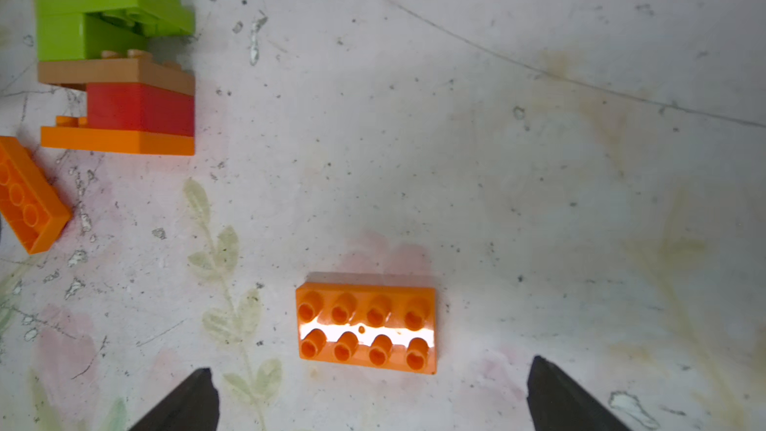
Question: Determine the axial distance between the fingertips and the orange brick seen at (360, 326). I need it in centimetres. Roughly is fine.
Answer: 4 cm

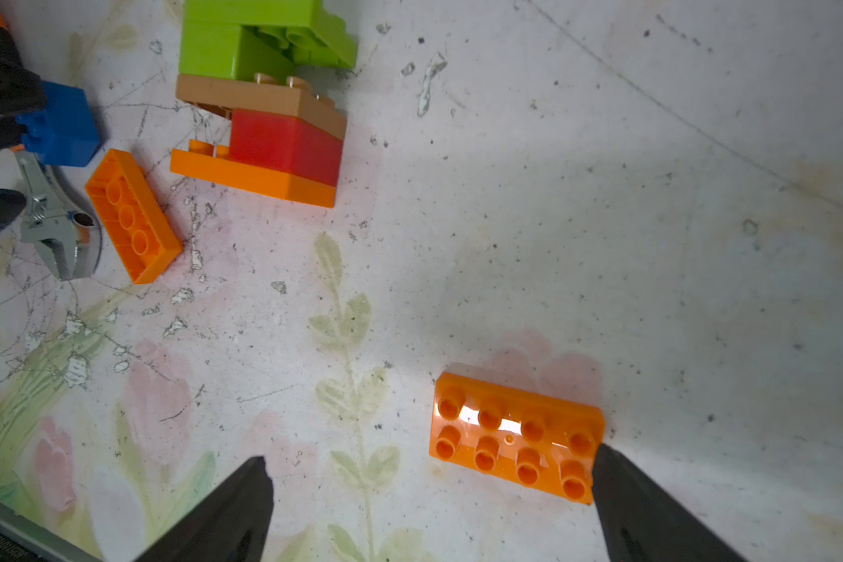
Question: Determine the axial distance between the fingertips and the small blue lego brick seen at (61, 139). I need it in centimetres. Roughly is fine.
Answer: 14 cm

